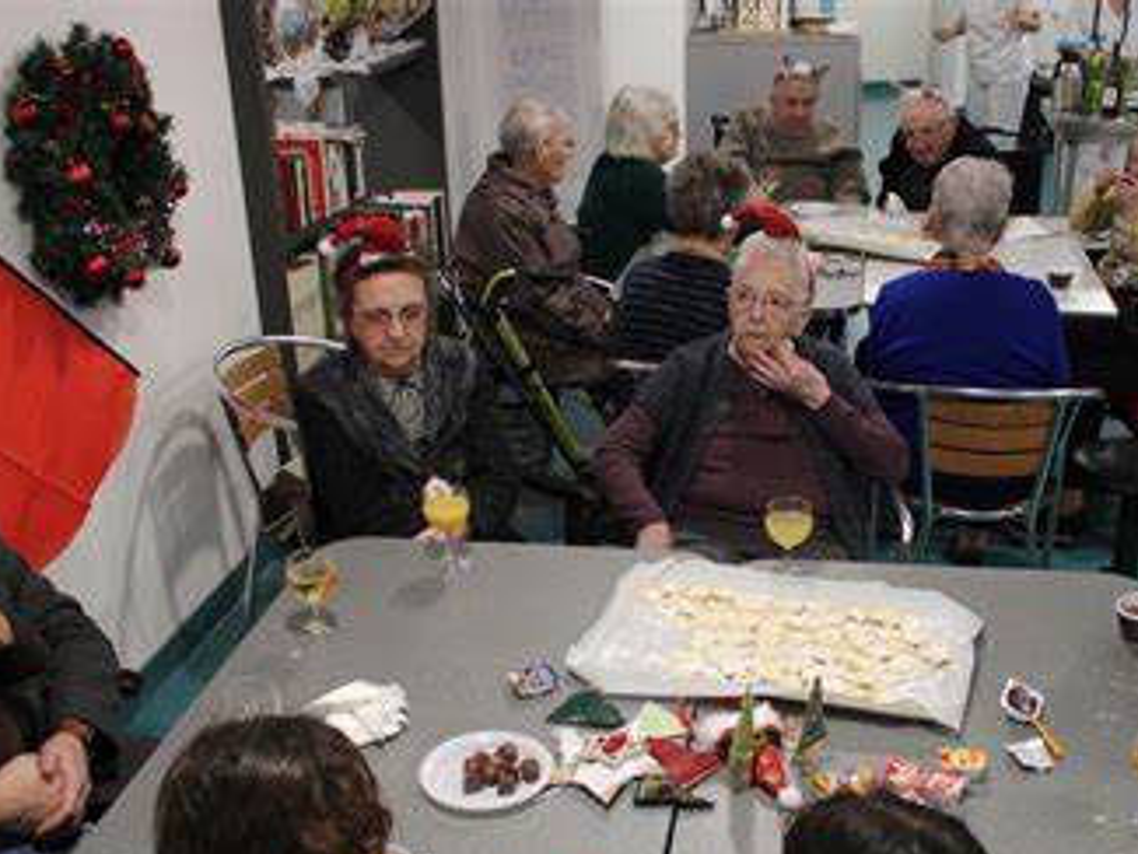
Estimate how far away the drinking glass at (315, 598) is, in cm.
213.7
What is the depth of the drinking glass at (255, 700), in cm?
188.7
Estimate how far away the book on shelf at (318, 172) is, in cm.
429.3
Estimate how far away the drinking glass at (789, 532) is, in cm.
227.7
